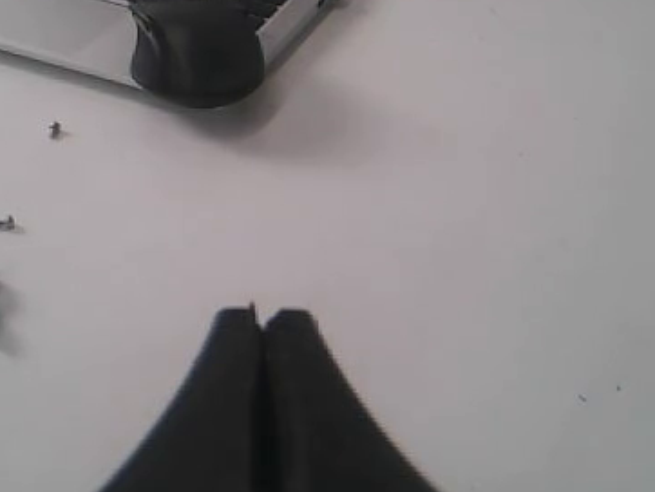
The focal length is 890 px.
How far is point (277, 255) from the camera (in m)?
0.376
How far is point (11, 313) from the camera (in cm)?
34.4
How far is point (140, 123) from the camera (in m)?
0.456
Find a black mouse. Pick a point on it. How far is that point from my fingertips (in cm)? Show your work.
Where the fingertips would meet: at (264, 372), depth ≈ 12.0 cm
Black mouse: at (196, 58), depth ≈ 44.0 cm
Ahead = object depth - fingertip depth = 44.0 - 12.0 = 32.0 cm
Right of the fingertips ≈ -2.9 cm
Down from the fingertips ≈ -7.0 cm
Straight-line distance = sqrt(ahead^2 + right^2 + down^2) = sqrt(32.0^2 + (-2.9)^2 + (-7.0)^2) = 32.9 cm
